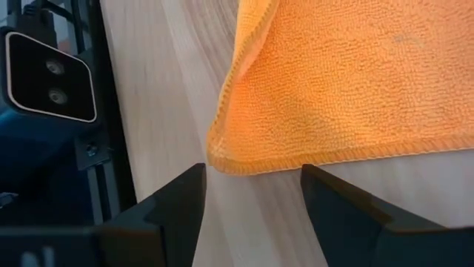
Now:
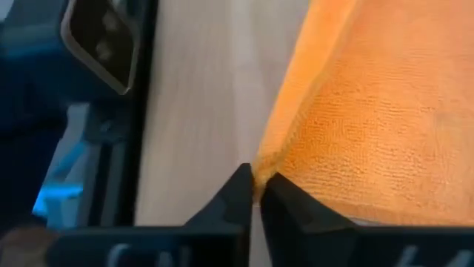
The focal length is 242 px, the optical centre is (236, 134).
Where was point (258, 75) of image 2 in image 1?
[202, 62]
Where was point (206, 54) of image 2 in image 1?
[154, 57]
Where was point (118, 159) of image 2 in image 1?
[110, 175]
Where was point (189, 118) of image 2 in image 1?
[155, 122]
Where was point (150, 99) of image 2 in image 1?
[121, 114]
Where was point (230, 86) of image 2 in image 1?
[181, 81]
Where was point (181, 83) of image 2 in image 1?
[141, 92]
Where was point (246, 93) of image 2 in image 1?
[195, 83]
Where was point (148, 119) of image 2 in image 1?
[124, 133]
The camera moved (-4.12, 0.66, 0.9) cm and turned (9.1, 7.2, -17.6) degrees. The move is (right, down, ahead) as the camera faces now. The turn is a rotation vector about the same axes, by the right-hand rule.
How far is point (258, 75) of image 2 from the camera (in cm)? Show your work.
In image 1: (202, 62)
Lens distortion: small
Corrected for the turn = (202, 62) rotated by (-9.1, -7.2, 17.6) degrees = (190, 89)
Disparity in x = 190 - 258 = -68 px
Pixels from centre = 190 - 236 = -46 px
Depth = (focal length * move right - pixels from centre * move ahead) / disparity = (242 * (-4.12) - (-46) * 0.9) / (-68) = (-997.04 - (-41.4)) / (-68) = -955.64 / (-68) = 14.1 cm
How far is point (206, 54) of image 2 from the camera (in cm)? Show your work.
In image 1: (154, 57)
Lens distortion: small
Corrected for the turn = (154, 57) rotated by (-9.1, -7.2, 17.6) degrees = (145, 69)
Disparity in x = 145 - 206 = -61 px
Pixels from centre = 145 - 236 = -91 px
Depth = (focal length * move right - pixels from centre * move ahead) / disparity = (242 * (-4.12) - (-91) * 0.9) / (-61) = (-997.04 - (-81.9)) / (-61) = -915.14 / (-61) = 15.0 cm
